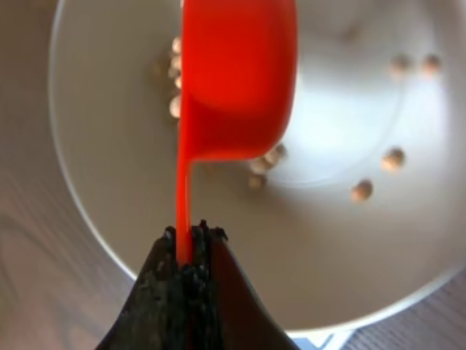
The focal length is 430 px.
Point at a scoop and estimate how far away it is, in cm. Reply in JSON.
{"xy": [240, 15], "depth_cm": 9.9}
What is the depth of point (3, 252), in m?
0.383
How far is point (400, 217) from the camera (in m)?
0.141
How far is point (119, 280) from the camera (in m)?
0.302
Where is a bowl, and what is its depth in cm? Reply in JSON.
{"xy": [430, 46], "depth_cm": 15.4}
